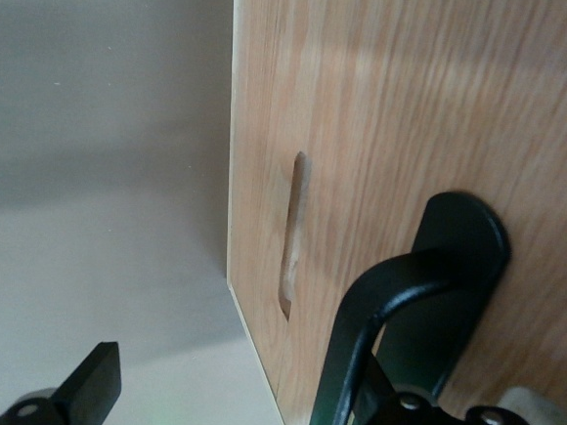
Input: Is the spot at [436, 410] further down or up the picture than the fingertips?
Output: down
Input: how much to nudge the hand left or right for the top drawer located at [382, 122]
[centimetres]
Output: right 6.0
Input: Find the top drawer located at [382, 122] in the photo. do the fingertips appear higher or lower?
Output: lower
